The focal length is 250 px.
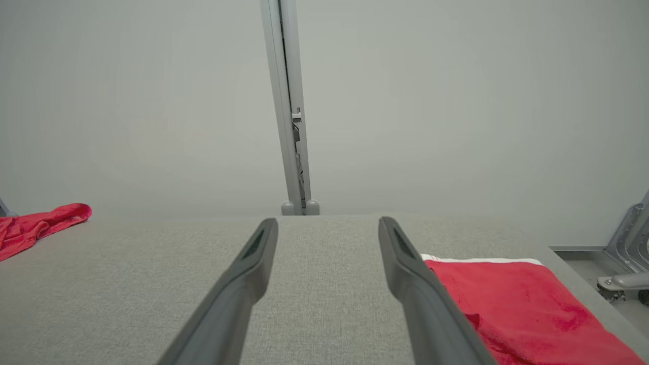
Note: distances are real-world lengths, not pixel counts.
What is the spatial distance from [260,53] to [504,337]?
61.1cm

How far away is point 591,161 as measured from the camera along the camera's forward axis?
62.6 centimetres

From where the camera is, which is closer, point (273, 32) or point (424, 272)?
point (424, 272)

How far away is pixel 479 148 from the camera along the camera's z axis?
0.632 metres

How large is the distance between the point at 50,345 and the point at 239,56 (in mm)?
557

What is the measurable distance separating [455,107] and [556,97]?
9.18 inches

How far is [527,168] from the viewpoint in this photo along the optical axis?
0.646 m

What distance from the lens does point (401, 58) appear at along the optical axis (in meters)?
0.549

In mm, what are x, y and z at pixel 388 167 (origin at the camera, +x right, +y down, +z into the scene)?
(169, -40, 670)

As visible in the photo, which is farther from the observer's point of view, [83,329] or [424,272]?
[83,329]

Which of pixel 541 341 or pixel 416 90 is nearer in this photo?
pixel 541 341

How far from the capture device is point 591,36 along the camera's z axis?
1.638 ft

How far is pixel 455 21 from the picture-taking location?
51.0 cm

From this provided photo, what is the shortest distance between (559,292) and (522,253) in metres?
0.095

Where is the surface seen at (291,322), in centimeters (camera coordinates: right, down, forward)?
(-3.2, 13.5, 24.1)

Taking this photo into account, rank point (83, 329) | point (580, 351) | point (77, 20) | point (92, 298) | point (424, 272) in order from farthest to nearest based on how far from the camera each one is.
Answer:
point (77, 20) → point (92, 298) → point (83, 329) → point (580, 351) → point (424, 272)

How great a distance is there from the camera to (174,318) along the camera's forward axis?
9.71 inches

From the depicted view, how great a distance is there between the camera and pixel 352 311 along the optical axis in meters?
0.252

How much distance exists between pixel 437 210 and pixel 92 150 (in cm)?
97.8

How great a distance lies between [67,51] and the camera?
555 mm

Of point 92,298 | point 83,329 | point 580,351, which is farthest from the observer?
point 92,298

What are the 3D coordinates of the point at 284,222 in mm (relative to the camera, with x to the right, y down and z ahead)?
(-66, 67, 414)

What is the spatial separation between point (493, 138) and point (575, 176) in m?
0.269
